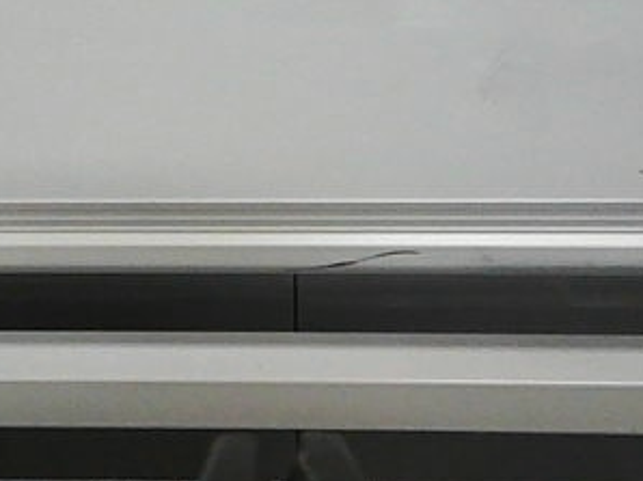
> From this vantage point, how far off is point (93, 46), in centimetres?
Its depth is about 23.6 cm.
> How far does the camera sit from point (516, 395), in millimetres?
About 276 mm.
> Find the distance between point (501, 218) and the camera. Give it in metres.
Its depth is about 0.247 m.
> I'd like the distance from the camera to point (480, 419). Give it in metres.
Approximately 0.279 m.
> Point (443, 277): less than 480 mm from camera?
yes
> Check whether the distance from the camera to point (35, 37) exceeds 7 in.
yes
